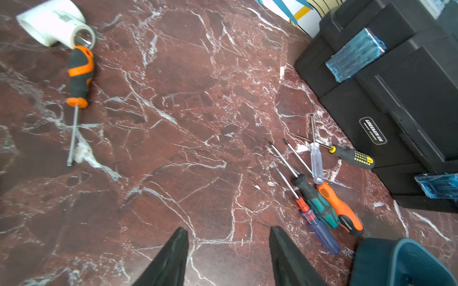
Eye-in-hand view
How far away along the pointing direction is the orange screwdriver at column 350, row 222 from the gripper fingertips?
[A] 0.122 meters
[B] 0.224 meters
[C] 0.067 meters
[D] 0.036 meters
Answer:
A
From the wrist camera, does the orange screwdriver at column 350, row 222 show up left or right of the gripper?
[A] left
[B] right
Answer:
B
